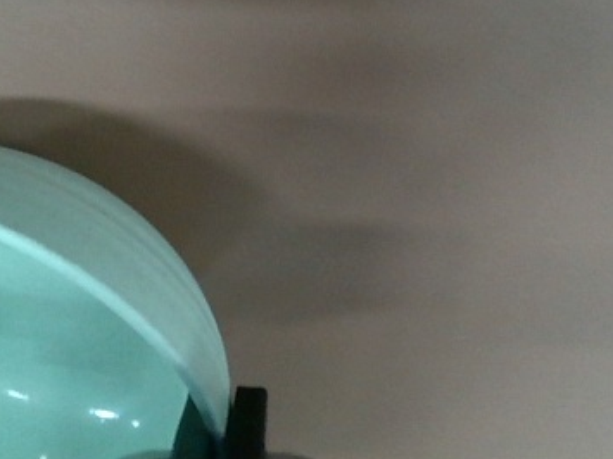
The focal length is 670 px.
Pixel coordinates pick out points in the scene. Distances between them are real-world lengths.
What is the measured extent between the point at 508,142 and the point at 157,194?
0.314 feet

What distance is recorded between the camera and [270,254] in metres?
0.20

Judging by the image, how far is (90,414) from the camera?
0.645 feet

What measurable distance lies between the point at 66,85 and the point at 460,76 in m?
0.10

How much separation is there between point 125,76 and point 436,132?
0.268 feet

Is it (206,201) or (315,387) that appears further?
(315,387)

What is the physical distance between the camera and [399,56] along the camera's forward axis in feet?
0.54

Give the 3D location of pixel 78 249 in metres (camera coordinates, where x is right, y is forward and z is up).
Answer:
(-0.043, 0.125, -0.004)

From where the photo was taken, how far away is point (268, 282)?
0.662ft

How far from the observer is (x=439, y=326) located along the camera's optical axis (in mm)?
212

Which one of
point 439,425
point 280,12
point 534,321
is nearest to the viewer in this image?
point 280,12

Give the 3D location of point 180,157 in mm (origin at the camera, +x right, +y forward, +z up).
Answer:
(-34, 178, 19)

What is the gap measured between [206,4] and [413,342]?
122 mm

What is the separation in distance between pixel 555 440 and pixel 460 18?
0.517ft

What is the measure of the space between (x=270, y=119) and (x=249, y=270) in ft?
0.16

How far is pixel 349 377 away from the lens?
22.3 cm

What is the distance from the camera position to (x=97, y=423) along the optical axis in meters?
0.20

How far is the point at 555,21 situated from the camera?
0.527ft

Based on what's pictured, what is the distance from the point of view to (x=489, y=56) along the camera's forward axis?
0.541 feet

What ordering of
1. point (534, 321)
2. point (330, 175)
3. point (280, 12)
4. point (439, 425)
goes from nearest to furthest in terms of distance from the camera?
point (280, 12)
point (330, 175)
point (534, 321)
point (439, 425)

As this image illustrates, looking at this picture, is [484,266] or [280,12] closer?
[280,12]

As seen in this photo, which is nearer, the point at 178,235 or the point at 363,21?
the point at 363,21

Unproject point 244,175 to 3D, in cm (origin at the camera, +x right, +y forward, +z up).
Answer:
(-1.7, 18.2, 1.5)
